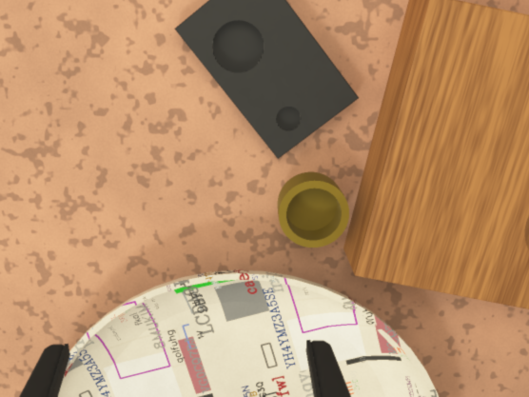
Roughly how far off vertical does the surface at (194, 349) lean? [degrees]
90
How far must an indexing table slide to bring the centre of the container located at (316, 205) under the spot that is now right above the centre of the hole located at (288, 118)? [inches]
1.7
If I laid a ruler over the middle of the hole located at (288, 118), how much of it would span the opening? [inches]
0.4
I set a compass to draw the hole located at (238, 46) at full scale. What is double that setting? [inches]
0.9
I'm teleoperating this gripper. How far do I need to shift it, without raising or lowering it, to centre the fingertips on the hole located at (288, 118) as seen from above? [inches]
2.0
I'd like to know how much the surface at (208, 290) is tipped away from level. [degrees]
27
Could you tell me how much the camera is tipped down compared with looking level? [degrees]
72
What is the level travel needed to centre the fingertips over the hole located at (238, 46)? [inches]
2.7
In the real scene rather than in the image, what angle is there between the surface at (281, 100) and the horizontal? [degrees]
0
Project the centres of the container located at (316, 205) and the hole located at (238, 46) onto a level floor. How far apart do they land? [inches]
3.1
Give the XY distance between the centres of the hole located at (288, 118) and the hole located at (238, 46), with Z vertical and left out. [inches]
1.5
